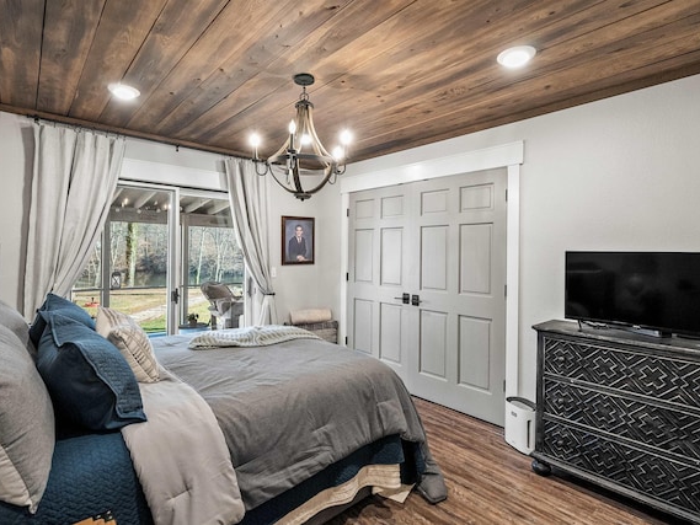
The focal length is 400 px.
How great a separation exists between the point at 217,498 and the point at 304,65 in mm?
2176

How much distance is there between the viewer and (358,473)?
7.09 feet

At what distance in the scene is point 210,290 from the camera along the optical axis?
423cm

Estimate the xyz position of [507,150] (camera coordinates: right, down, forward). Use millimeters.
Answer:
(1284, -916, 3337)

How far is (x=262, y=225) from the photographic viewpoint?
4.38 meters

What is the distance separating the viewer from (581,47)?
216 cm

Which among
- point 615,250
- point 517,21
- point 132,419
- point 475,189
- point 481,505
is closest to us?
point 132,419

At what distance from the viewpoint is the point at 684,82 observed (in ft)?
8.19

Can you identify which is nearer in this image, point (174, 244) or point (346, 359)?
point (346, 359)

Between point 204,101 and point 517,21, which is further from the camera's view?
point 204,101

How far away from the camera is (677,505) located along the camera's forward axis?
84.8 inches

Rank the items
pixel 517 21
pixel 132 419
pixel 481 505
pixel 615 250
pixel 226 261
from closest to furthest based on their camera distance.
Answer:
pixel 132 419 → pixel 517 21 → pixel 481 505 → pixel 615 250 → pixel 226 261

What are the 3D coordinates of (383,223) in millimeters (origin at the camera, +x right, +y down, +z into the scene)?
(355, -427, 4369)

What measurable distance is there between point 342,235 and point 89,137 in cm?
268

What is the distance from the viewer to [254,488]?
65.1 inches

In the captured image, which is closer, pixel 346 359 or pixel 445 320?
pixel 346 359

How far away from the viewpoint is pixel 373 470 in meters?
2.23

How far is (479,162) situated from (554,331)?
1597 millimetres

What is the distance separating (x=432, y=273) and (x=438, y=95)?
66.4 inches

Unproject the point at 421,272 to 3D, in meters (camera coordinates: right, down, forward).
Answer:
(0.70, 0.10, 4.00)

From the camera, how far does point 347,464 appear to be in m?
2.10

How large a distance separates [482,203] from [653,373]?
179 cm

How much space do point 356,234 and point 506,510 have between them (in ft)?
10.0
